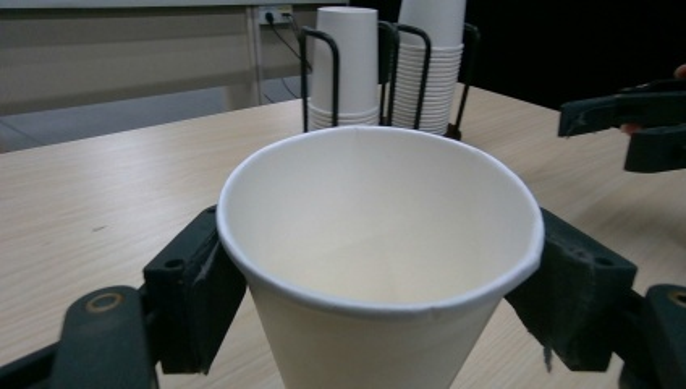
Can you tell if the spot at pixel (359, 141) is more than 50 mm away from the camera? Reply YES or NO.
YES
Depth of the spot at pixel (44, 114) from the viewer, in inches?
The spot at pixel (44, 114) sits about 62.2 in away.
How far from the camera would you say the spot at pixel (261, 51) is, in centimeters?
Maybe 167.6 cm.
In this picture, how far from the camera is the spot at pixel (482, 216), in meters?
About 0.085 m.
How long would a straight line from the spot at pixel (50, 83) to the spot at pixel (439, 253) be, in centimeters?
My estimate is 167.9 cm.
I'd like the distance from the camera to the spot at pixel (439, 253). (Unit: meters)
Around 0.096 m.
